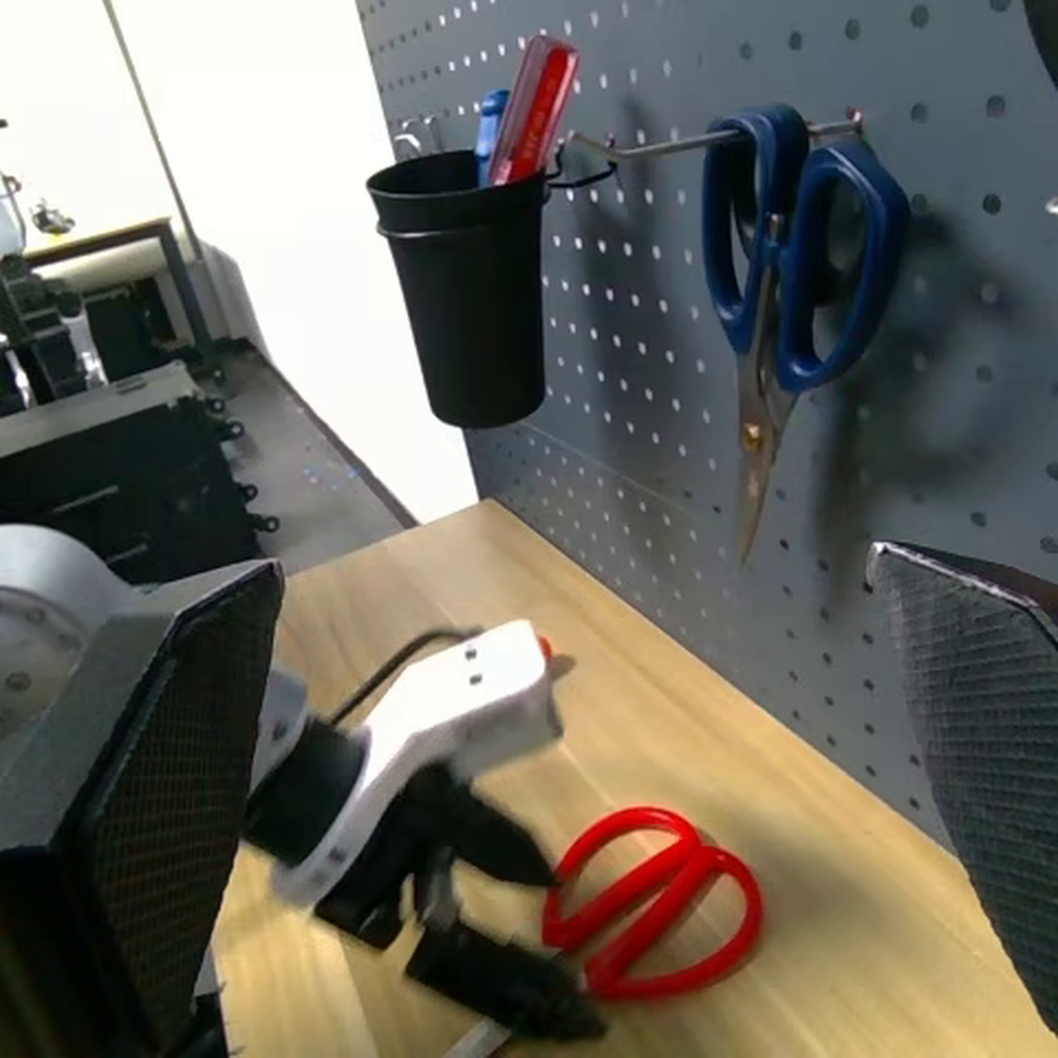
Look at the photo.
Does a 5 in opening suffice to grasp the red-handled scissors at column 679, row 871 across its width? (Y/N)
Y
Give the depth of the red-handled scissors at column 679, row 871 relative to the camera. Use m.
The camera is 0.383 m from the red-handled scissors at column 679, row 871.
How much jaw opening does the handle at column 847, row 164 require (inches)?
1.3 in
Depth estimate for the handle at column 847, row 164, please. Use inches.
Close to 9.5 in.
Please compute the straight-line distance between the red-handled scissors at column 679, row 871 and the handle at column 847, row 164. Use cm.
29.1 cm
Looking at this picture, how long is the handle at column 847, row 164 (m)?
It measures roughly 0.068 m.
